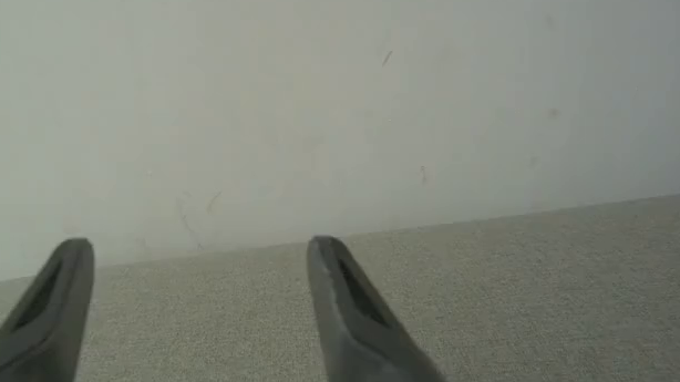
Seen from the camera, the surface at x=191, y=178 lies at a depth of 56.9 cm.
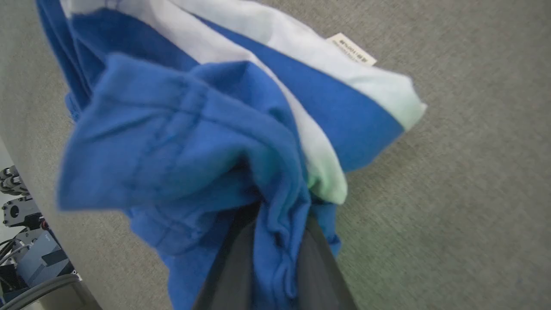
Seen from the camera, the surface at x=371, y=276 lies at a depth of 11.6 cm.
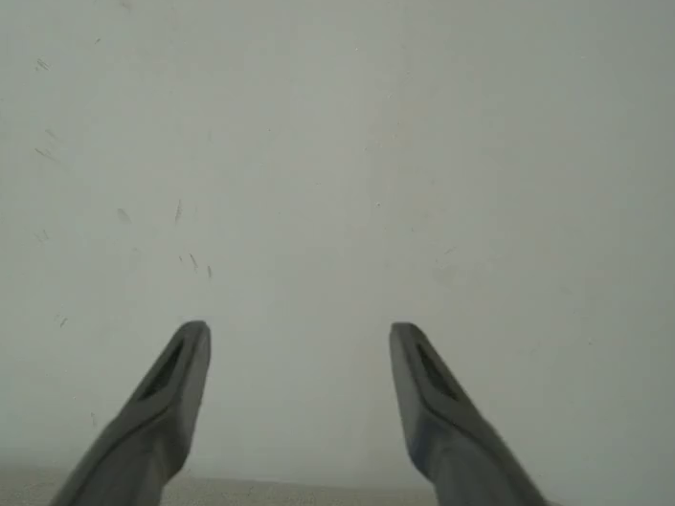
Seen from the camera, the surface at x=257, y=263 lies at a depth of 52.8 cm.
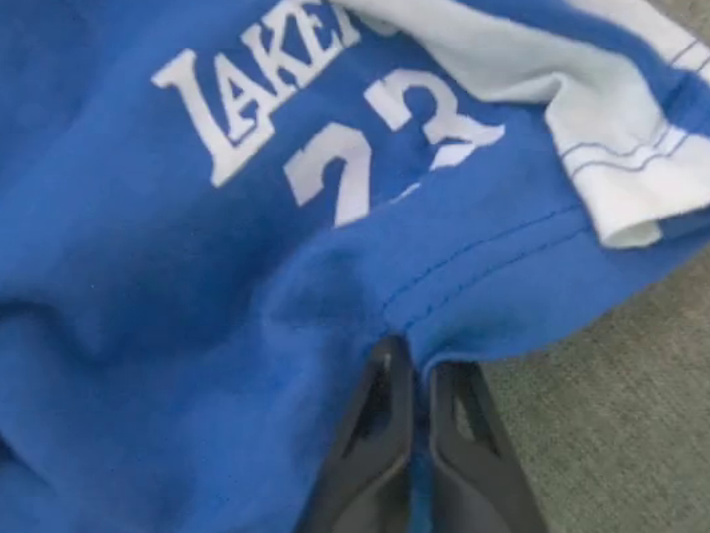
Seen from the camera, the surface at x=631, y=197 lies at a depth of 11.3 cm.
